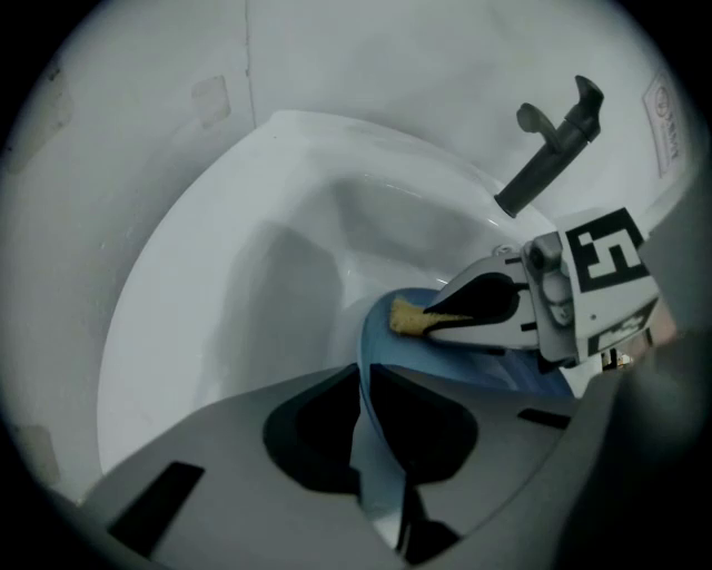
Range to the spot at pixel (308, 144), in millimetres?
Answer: about 143 millimetres
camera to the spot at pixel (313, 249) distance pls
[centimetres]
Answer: about 14.5 centimetres
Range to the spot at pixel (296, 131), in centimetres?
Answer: about 14.7 centimetres
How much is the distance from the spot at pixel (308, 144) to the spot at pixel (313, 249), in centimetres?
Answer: about 11.8 centimetres
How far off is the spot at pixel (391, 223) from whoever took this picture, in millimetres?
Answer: about 184 millimetres
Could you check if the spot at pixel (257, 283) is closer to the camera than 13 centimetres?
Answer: yes
